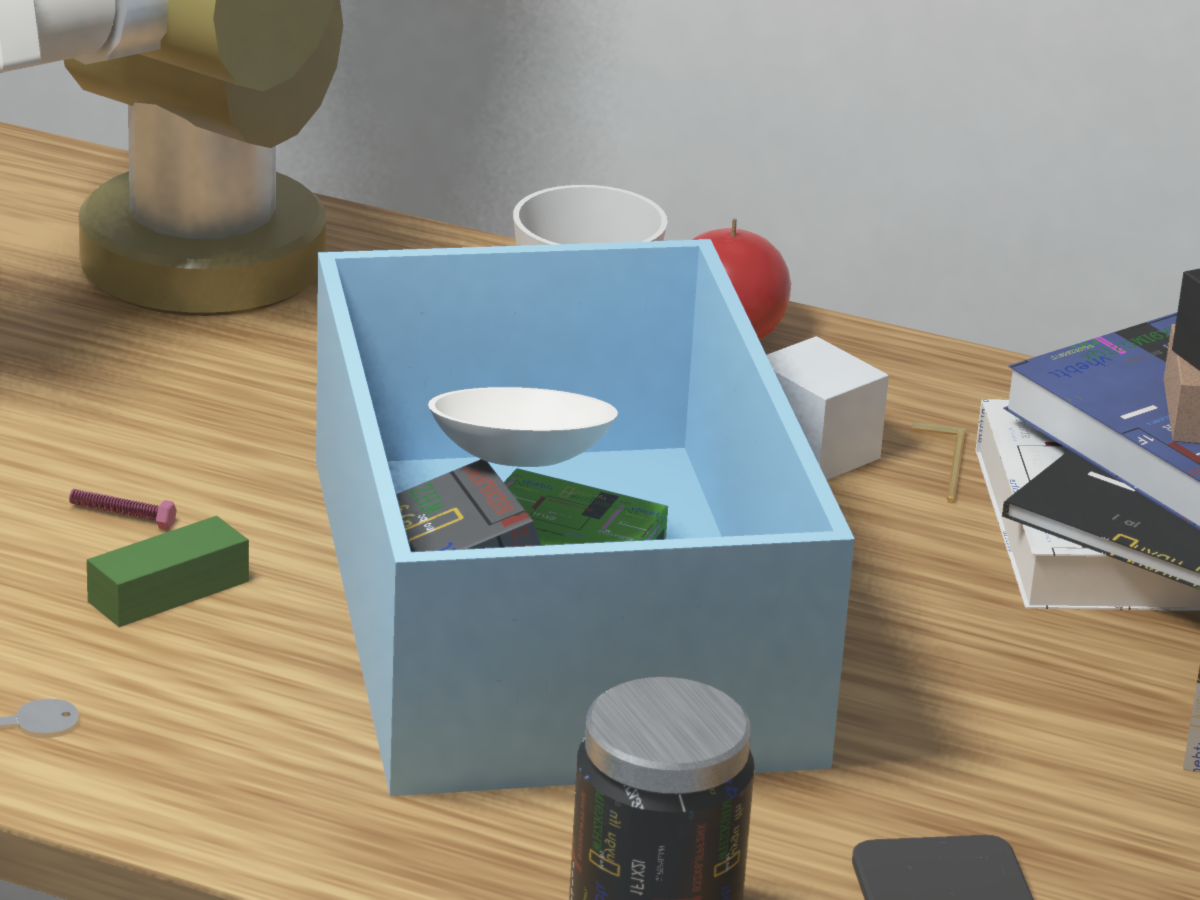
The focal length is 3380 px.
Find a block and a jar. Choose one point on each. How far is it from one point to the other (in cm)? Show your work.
Block: at (834, 403), depth ≈ 173.2 cm
Jar: at (662, 794), depth ≈ 134.5 cm
Difference in the image plane ≈ 18.7 cm
Depth difference = 173.2 - 134.5 = 38.7 cm
Straight-line distance = sqrt(difference in the image plane^2 + depth difference^2) = sqrt(18.7^2 + 38.7^2) = 43.0 cm
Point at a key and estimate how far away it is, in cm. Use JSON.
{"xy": [44, 718], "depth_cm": 152.1}
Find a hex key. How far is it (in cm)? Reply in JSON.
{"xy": [956, 455], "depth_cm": 177.7}
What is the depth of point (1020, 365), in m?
1.734
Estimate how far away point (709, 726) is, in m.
1.362
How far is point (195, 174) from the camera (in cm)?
186.7
